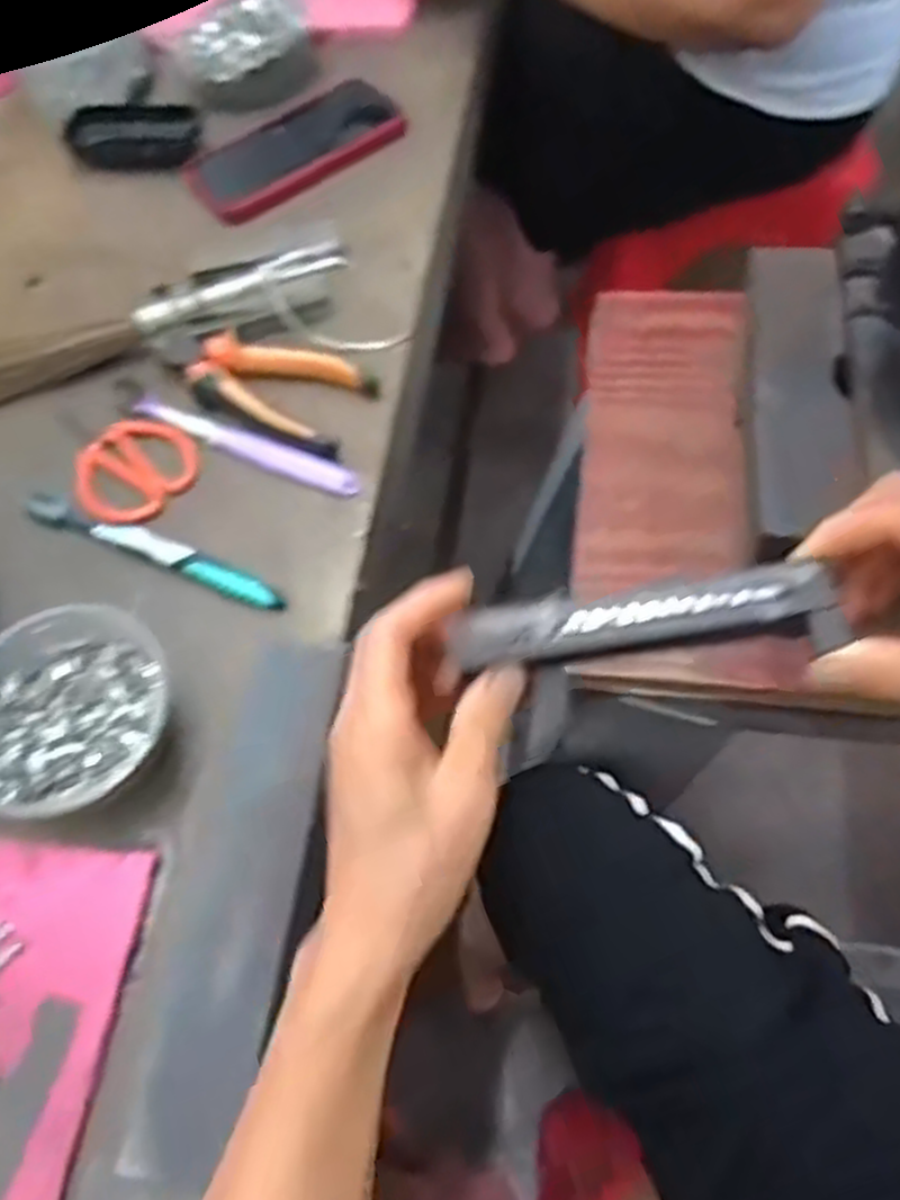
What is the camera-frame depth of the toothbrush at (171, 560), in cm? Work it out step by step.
Edge pixels: (29, 500), (286, 603)
True size across the line of sight ≈ 16.1 cm
Size in pixels = √((286 - 29)² + (603 - 500)²) = 277 px
Focal length ≈ 900 px
Depth = focal length × true size / size in pixels = 900 × 16.1 / 277 = 52.3 cm
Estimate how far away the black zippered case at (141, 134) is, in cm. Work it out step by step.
Edge pixels: (62, 136), (201, 136)
True size across the line of sight ≈ 11.0 cm
Size in pixels = 201 - 62 = 139 px
Depth = focal length × true size / size in pixels = 900 × 11.0 / 139 = 71.2 cm
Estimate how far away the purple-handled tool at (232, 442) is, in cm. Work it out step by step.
Edge pixels: (133, 405), (360, 488)
True size across the line of sight ≈ 14.9 cm
Size in pixels = √((360 - 133)² + (488 - 405)²) = 242 px
Depth = focal length × true size / size in pixels = 900 × 14.9 / 242 = 55.4 cm
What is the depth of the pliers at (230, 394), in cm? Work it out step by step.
Edge pixels: (159, 351), (379, 394)
True size across the line of sight ≈ 14.1 cm
Size in pixels = √((379 - 159)² + (394 - 351)²) = 224 px
Depth = focal length × true size / size in pixels = 900 × 14.1 / 224 = 56.7 cm
